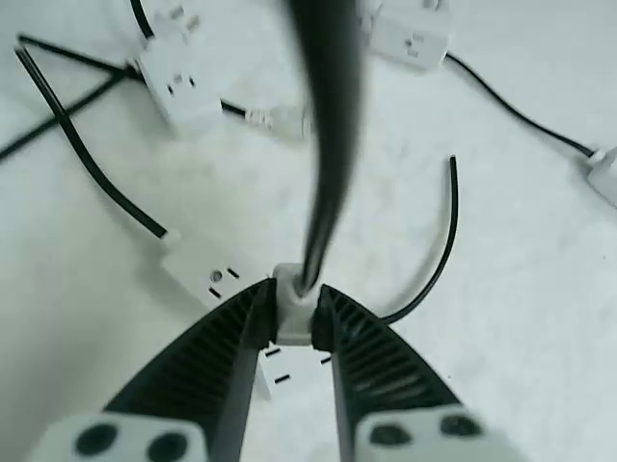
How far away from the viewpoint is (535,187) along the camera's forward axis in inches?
10.68

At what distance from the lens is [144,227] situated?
0.227 meters

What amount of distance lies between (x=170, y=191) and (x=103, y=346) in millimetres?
84

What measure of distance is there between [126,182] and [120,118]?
40mm

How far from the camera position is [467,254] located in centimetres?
24.8

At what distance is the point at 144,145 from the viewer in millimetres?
243

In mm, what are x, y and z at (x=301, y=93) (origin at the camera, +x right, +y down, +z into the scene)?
(-1, -81, 271)

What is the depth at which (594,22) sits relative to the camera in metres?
0.334

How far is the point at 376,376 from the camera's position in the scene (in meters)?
0.090

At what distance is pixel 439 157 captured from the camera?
26.9 centimetres

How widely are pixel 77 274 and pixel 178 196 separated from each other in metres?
0.062

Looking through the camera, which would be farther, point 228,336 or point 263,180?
point 263,180

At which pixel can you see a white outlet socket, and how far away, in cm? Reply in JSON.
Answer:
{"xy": [208, 273], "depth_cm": 21.7}

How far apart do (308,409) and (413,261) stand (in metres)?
0.096

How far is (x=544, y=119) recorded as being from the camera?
0.292m

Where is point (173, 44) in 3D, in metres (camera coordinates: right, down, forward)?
(-0.073, -0.102, 0.248)

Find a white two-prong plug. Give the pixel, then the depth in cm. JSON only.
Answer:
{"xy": [294, 312], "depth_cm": 12.5}

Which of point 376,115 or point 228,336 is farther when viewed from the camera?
point 376,115

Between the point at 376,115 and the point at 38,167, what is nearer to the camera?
the point at 38,167
